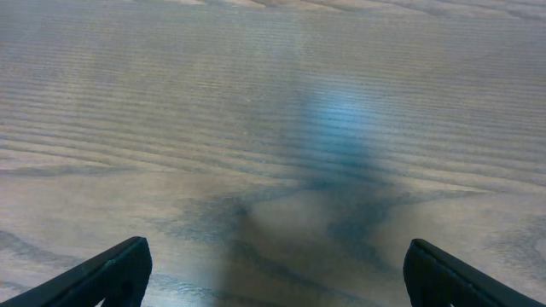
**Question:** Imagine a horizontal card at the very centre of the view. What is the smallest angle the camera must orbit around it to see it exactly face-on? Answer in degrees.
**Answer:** Approx. 25°

